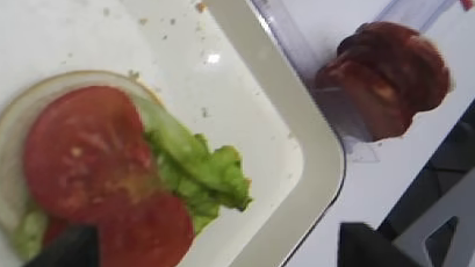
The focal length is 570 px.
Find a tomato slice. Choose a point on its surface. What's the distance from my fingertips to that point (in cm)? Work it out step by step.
Where the fingertips would meet: at (220, 264), depth ≈ 12.1 cm
Tomato slice: at (90, 165), depth ≈ 22.8 cm
Forward = object depth − fingertip depth = 22.8 − 12.1 = 10.7 cm
Right of the fingertips ≈ -5.2 cm
Down from the fingertips ≈ -1.5 cm
Straight-line distance = √(forward² + right² + down²) = √(10.7² + (-5.2)² + (-1.5)²) = 12.0 cm
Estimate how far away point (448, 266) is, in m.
0.470
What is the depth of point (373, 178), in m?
0.370
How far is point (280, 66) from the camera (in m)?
0.301
